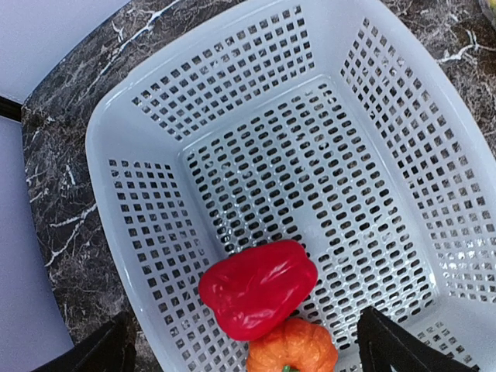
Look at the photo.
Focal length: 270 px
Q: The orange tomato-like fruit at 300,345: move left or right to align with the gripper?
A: left
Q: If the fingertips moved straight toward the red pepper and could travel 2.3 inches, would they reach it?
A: No.
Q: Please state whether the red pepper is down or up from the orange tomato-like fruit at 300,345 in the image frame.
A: up
